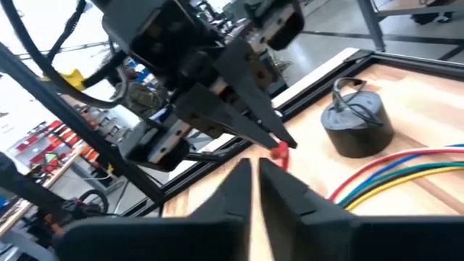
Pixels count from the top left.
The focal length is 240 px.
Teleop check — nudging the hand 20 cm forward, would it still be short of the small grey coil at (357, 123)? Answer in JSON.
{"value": true}

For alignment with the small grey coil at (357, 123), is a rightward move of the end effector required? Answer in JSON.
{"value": true}

